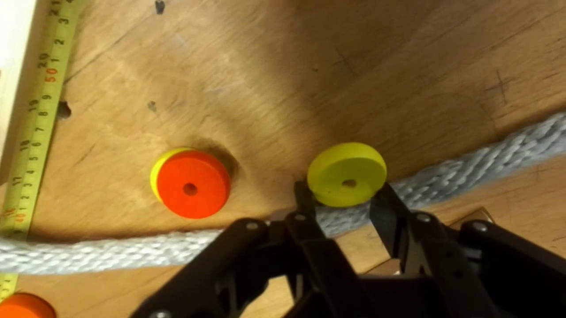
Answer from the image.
Which object has less sideways clearance from the picture's left border, the yellow disc near (347, 174) or the red disc near (194, 176)? the red disc
Mirror this picture across its vertical midline: is the red disc near (194, 176) now left or right of centre? right
